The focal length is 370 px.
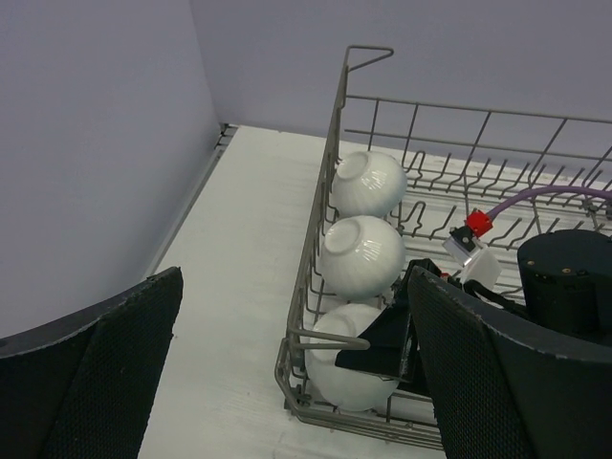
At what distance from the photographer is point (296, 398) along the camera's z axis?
17.63 inches

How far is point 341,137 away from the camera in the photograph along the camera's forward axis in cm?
74.8

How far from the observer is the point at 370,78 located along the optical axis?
0.645 m

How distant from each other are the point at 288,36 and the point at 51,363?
652mm

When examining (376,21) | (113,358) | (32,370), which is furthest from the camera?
(376,21)

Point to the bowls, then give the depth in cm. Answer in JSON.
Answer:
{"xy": [362, 254], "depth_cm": 44.7}

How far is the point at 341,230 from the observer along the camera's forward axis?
476 millimetres

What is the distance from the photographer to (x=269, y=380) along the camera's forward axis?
1.570ft

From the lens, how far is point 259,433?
1.452 feet

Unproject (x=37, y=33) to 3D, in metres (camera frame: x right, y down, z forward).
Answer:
(-0.279, -0.202, 0.376)

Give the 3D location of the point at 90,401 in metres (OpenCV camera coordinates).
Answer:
(-0.052, 0.039, 0.086)

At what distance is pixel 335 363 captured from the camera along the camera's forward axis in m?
0.341

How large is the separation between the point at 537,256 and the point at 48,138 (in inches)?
19.08

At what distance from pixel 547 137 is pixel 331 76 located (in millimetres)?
397

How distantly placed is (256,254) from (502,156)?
1.611 feet

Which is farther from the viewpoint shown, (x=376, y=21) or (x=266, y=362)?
(x=376, y=21)

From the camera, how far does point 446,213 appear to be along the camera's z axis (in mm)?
629

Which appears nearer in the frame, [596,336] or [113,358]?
[113,358]
